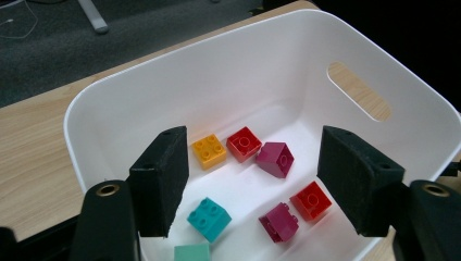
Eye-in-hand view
Query: Does the magenta brick at pixel <274, 158> surpass 0.8 inches in width? Write 1 for yes and 0 for no.
Result: 1
